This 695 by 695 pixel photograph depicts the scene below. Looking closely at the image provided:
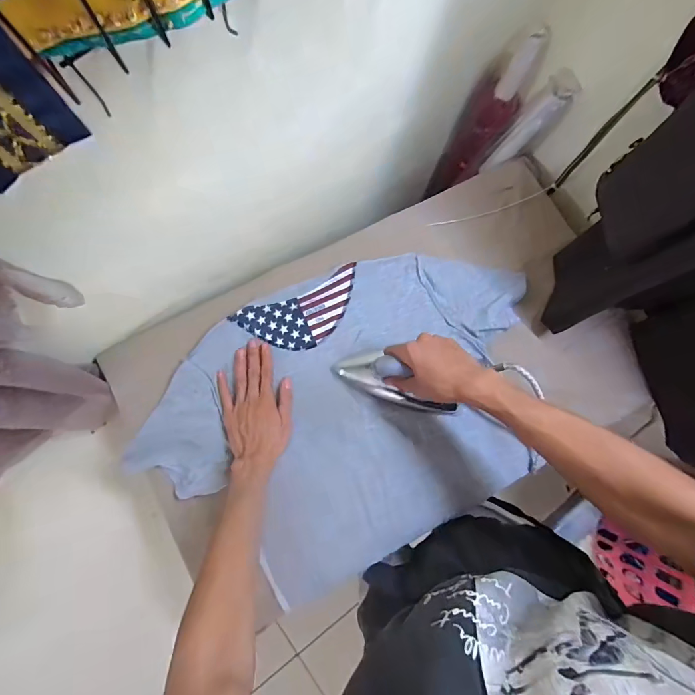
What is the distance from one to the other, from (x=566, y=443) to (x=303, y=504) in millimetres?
359

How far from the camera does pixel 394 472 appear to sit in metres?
0.593

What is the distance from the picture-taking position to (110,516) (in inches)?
34.38

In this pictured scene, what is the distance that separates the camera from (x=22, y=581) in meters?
0.754

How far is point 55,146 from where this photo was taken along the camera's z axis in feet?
0.567

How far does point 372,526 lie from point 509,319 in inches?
15.50

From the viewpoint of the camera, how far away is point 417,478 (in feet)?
1.939

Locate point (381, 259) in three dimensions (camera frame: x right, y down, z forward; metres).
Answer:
(0.057, -0.147, 0.647)

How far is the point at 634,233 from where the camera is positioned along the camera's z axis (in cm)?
48.1

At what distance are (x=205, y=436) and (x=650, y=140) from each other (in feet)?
2.227

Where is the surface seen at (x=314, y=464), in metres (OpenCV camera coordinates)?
(-0.049, 0.175, 0.581)

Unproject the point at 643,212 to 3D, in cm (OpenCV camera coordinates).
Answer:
(35.2, -16.1, 46.3)

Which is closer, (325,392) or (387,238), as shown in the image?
(325,392)

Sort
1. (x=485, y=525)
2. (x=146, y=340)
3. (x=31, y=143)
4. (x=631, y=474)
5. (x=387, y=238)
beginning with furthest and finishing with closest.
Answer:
(x=387, y=238), (x=146, y=340), (x=485, y=525), (x=631, y=474), (x=31, y=143)

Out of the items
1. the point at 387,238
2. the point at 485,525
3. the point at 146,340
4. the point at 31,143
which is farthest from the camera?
the point at 387,238

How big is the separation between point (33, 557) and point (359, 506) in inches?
26.92

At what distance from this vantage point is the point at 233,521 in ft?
1.461

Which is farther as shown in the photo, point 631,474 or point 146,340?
point 146,340

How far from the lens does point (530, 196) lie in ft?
2.257

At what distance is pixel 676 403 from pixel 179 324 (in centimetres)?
86.3

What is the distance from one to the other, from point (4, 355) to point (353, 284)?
45.4 centimetres

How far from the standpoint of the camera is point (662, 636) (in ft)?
1.044

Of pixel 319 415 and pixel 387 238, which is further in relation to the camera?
pixel 387 238
